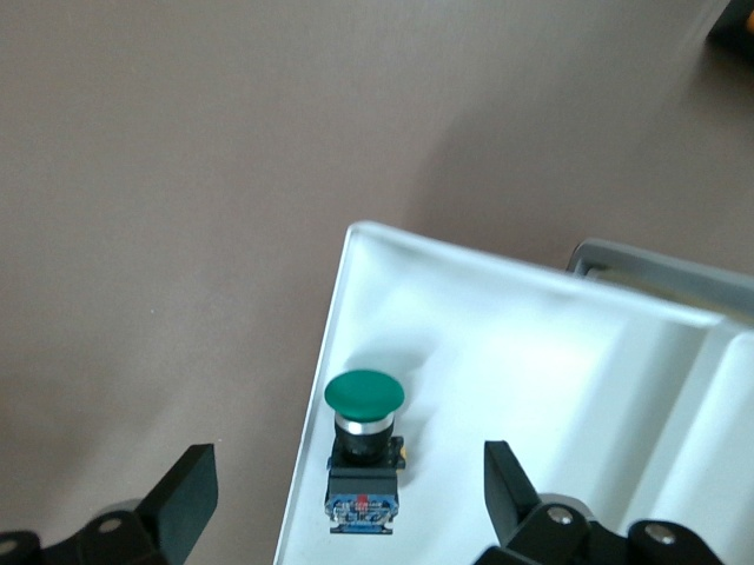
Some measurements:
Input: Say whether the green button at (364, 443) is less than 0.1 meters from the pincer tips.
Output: Yes.
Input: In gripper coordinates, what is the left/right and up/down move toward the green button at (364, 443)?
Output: Right 0.004 meters; down 0.023 meters.
